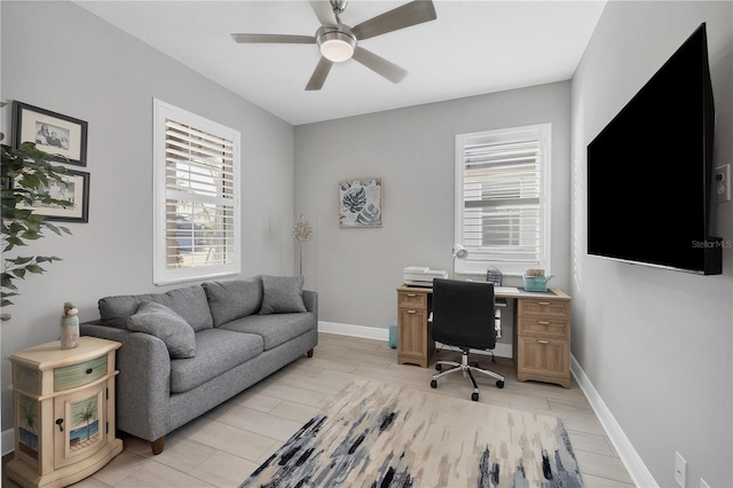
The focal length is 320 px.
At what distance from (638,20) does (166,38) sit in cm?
333

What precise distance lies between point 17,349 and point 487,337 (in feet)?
10.5

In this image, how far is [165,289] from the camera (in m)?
2.95

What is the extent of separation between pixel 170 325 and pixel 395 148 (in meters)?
3.11

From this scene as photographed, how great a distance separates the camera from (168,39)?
2.69 metres

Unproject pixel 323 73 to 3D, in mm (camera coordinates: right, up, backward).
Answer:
(-337, 1336, -2518)

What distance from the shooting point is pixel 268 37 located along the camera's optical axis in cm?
210

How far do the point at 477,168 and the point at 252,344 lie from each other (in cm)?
300

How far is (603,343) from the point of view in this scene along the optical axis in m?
2.33

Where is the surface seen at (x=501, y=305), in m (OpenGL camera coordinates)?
(1.31, -0.59, -3.11)

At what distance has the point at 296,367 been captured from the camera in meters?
3.25

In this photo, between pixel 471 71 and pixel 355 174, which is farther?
pixel 355 174

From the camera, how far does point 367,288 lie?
4.22 metres

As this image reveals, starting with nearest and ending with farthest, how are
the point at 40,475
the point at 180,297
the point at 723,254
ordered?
the point at 723,254 → the point at 40,475 → the point at 180,297

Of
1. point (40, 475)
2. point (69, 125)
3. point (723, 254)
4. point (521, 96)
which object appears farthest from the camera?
point (521, 96)

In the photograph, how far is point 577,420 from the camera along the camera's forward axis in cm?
231

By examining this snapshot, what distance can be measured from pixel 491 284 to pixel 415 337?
110 cm

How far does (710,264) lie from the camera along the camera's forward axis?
1.07 m

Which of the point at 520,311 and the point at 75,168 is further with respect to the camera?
the point at 520,311

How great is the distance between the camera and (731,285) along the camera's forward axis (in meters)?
1.07

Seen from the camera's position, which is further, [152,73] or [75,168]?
[152,73]

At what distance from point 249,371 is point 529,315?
250 cm

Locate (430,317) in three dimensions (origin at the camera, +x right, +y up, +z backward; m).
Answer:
(0.66, -0.77, -3.32)
